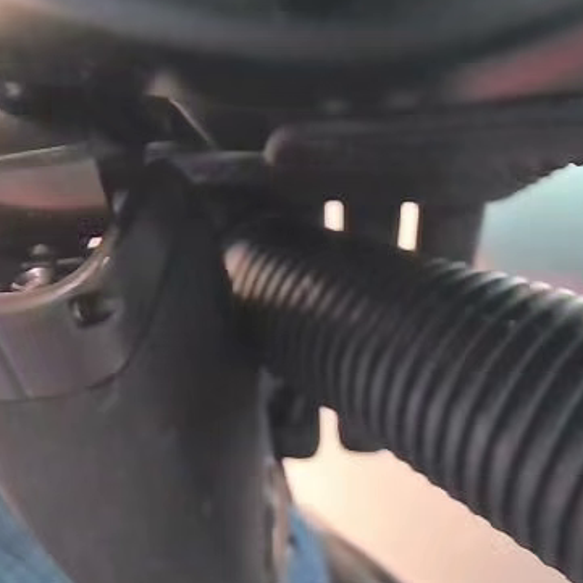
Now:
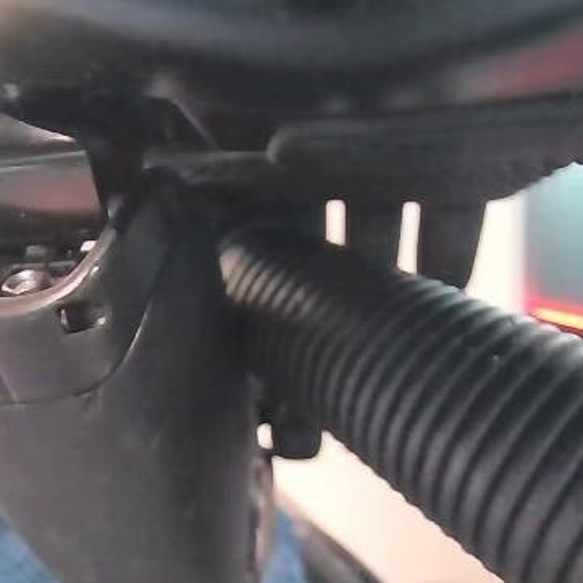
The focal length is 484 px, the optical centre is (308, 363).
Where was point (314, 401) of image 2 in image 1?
on the gripper
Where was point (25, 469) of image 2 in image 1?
moved
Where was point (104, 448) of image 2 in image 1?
moved
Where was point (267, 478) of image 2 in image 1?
on the gripper
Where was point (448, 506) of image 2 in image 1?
on the gripper
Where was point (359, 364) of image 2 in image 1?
moved
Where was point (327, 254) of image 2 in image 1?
on the gripper
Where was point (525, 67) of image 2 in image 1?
on the gripper
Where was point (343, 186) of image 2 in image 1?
on the gripper
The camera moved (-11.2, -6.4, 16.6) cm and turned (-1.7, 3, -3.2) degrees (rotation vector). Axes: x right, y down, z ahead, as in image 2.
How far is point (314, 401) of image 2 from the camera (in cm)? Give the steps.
Match in image 1: it moves with the camera, so can't triangulate
Estimated depth ≈ 7.2 cm
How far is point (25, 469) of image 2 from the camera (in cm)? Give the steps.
Match in image 1: it moved, so can't triangulate
Estimated depth ≈ 6.8 cm
